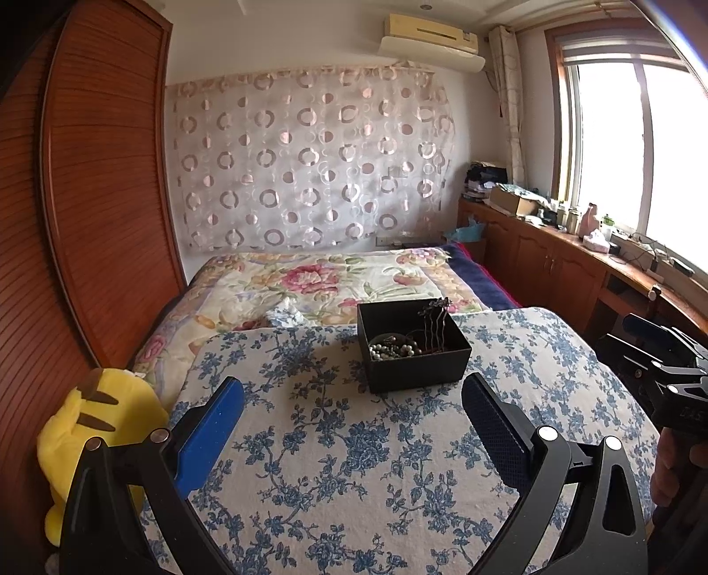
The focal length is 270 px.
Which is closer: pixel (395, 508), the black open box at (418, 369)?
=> pixel (395, 508)
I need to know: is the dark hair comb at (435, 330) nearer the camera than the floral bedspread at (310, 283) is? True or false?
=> true
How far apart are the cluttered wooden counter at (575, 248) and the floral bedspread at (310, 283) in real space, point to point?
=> approx. 1.398m
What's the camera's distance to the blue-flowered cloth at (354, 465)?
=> approx. 0.240m
